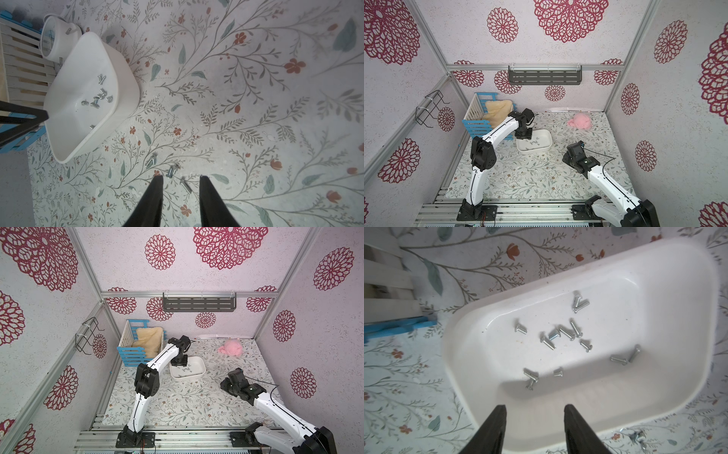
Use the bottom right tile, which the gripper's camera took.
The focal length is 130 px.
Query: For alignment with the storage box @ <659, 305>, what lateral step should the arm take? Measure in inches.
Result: 5.7 in to the right
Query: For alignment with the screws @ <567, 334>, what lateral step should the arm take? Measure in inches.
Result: 1.5 in to the right
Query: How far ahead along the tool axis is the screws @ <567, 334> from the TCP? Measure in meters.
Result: 0.092 m
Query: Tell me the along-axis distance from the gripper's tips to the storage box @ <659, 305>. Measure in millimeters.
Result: 89 mm
